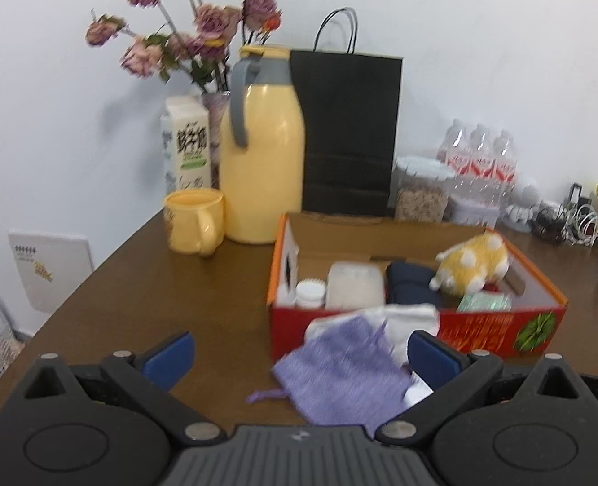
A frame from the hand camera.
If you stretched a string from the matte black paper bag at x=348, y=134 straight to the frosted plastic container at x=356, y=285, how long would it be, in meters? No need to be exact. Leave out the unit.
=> 0.34
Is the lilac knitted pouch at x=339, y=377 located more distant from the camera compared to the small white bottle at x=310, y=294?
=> No.
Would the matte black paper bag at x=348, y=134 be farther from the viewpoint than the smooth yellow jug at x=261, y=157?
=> Yes.
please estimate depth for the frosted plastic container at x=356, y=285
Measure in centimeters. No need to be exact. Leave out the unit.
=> 37
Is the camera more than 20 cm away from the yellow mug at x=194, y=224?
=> Yes.
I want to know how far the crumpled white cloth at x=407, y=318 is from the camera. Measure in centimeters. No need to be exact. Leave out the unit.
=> 26
